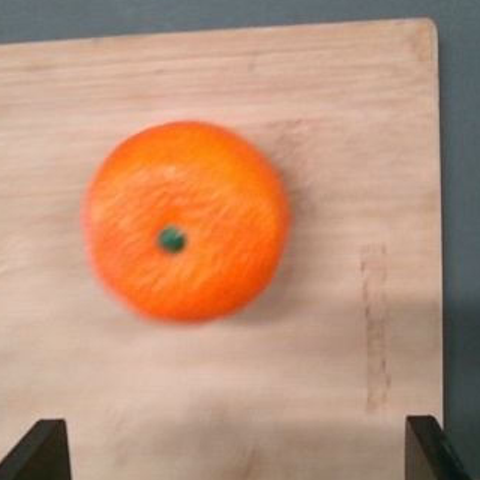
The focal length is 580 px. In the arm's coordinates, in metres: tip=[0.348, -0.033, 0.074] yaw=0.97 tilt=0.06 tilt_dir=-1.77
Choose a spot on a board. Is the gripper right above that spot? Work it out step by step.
Board: pixel (236, 440)
Spot straight below the gripper: (261, 368)
Gap right in the picture ≈ -0.012 m
Gap up in the picture ≈ -0.032 m
Picture right, in the arm's axes = (cos(yaw), sin(yaw)) = (cos(0.97), sin(0.97)) = (0.565, 0.825)
Picture up, in the arm's axes = (-sin(yaw), cos(yaw)) = (-0.825, 0.565)
Move = gap right · picture right + gap up · picture up = -0.012 · (0.565, 0.825) + (-0.032) · (-0.825, 0.565) = (0.020, -0.028) m
New position = tip + move = (0.348, -0.033) + (0.020, -0.028) = (0.368, -0.061) m
Distance to move = √(0.020² + (-0.028)²) = 0.034 m
Lined up (within 0.02 m)? 0.034 ≥ 0.02, so no
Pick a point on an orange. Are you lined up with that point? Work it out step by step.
Orange: pixel (186, 218)
Spot straight below the gripper: (261, 368)
Gap right in the picture ≈ -0.016 m
Gap up in the picture ≈ 0.066 m
Picture right, in the arm's axes = (cos(yaw), sin(yaw)) = (cos(0.97), sin(0.97)) = (0.565, 0.825)
Picture up, in the arm's axes = (-sin(yaw), cos(yaw)) = (-0.825, 0.565)
Move = gap right · picture right + gap up · picture up = -0.016 · (0.565, 0.825) + 0.066 · (-0.825, 0.565) = (-0.063, 0.024) m
New position = tip + move = (0.348, -0.033) + (-0.063, 0.024) = (0.285, -0.009) m
Distance to move = √((-0.063)² + 0.024²) = 0.067 m
Lined up (within 0.02 m)? 0.067 ≥ 0.02, so no
